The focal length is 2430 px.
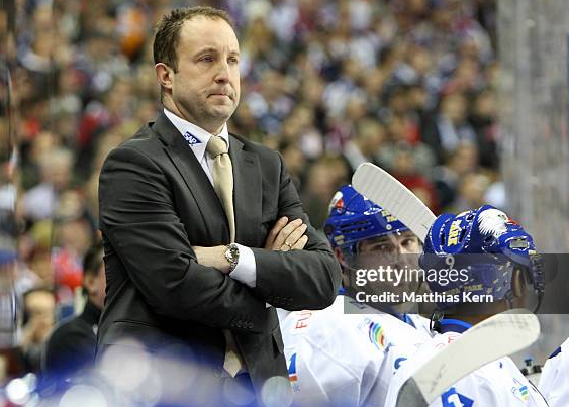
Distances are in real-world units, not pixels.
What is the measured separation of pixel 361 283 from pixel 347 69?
75.3 ft

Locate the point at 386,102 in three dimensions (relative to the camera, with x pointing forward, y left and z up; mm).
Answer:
(30705, -1289, 1276)

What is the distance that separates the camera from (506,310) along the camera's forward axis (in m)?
7.01

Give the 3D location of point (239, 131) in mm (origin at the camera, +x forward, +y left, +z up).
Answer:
(26769, 501, 790)

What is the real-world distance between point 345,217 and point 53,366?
1.76 meters

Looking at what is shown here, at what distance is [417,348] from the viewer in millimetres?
7756

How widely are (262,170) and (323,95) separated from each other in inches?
899

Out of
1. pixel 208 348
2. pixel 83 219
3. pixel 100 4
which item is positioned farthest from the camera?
pixel 100 4

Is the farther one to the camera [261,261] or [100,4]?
[100,4]

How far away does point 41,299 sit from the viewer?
1477cm

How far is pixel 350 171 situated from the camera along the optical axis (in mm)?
25766

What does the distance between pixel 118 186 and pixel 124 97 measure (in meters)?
21.5

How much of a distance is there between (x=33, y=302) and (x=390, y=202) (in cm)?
583

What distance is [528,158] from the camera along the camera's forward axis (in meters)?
13.4

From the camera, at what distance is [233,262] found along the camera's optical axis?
7.32 m

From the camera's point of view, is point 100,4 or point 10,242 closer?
point 10,242

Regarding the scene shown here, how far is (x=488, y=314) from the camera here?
699cm

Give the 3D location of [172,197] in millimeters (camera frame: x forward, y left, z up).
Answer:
(7442, 343, 19)

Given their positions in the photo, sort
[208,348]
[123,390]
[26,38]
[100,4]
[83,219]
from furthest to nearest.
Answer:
[100,4]
[26,38]
[83,219]
[208,348]
[123,390]

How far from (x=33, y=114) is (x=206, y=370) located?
18.8m

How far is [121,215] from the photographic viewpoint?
7.35m

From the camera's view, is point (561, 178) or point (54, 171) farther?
point (54, 171)

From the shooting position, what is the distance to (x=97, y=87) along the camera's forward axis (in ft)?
97.2
